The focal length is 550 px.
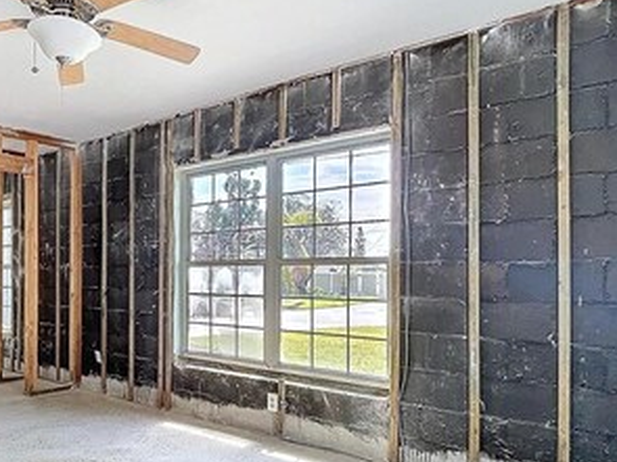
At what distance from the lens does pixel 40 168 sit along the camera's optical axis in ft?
19.5

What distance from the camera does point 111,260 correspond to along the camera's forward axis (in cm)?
517

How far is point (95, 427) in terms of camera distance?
3962 millimetres

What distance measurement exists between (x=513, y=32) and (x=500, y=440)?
2249 millimetres

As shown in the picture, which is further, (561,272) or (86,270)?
(86,270)

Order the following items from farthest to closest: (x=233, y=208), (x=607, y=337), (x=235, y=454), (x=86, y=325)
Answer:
(x=86, y=325) > (x=233, y=208) > (x=235, y=454) > (x=607, y=337)

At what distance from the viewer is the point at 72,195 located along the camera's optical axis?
5.46 metres

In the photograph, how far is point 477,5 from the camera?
10.3ft

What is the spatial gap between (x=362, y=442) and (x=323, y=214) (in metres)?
1.58

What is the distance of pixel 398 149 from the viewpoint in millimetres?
3662

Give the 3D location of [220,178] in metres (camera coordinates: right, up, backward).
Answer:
(-0.78, 0.43, -4.61)

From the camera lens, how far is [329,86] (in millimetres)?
3975

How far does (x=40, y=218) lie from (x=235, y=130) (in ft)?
9.66

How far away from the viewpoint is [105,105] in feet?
14.4

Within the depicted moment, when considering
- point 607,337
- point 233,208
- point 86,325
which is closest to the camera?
point 607,337

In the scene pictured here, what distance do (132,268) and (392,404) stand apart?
2.71 meters

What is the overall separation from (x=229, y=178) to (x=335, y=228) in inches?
44.0

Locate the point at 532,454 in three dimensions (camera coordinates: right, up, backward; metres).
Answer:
(1.15, -1.21, -3.12)

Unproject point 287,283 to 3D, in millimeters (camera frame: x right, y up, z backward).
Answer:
(-196, -407, -4133)

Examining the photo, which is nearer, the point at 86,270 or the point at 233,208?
the point at 233,208

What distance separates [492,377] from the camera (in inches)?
129

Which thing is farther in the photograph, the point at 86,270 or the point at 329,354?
the point at 86,270

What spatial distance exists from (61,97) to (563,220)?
11.6ft
